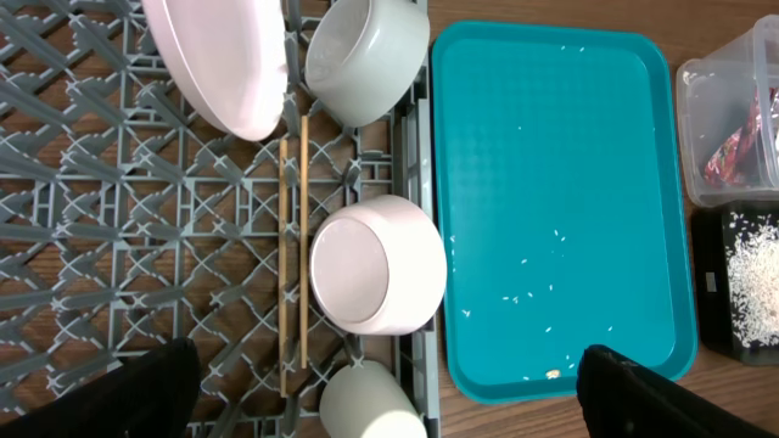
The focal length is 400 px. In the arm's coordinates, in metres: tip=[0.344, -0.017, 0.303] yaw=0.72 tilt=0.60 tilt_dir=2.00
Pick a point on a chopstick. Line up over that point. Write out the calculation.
Chopstick: pixel (304, 121)
Spot straight below the gripper: (333, 295)
Gap right in the picture ≈ -0.028 m
Gap up in the picture ≈ 0.165 m
Picture right, in the arm's axes = (cos(yaw), sin(yaw)) = (cos(0.72), sin(0.72)) = (0.752, 0.659)
Picture up, in the arm's axes = (-sin(yaw), cos(yaw)) = (-0.659, 0.752)
Move = gap right * picture right + gap up * picture up = -0.028 * (0.752, 0.659) + 0.165 * (-0.659, 0.752) = (-0.130, 0.106) m
Goal = tip + move = (0.344, -0.017) + (-0.130, 0.106) = (0.214, 0.089) m
Distance to move = sqrt((-0.130)^2 + 0.106^2) = 0.168 m
Lined up already (within 0.02 m)? 0.168 >= 0.02, so no
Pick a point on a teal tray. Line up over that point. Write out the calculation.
Teal tray: pixel (558, 186)
Spot straight below the gripper: (333, 295)
Gap right in the picture ≈ 0.256 m
Gap up in the picture ≈ 0.116 m
Picture right, in the arm's axes = (cos(yaw), sin(yaw)) = (cos(0.72), sin(0.72)) = (0.752, 0.659)
Picture up, in the arm's axes = (-sin(yaw), cos(yaw)) = (-0.659, 0.752)
Move = gap right * picture right + gap up * picture up = 0.256 * (0.752, 0.659) + 0.116 * (-0.659, 0.752) = (0.116, 0.256) m
Goal = tip + move = (0.344, -0.017) + (0.116, 0.256) = (0.460, 0.239) m
Distance to move = sqrt(0.116^2 + 0.256^2) = 0.281 m
Lined up already (within 0.02 m)? 0.281 >= 0.02, so no
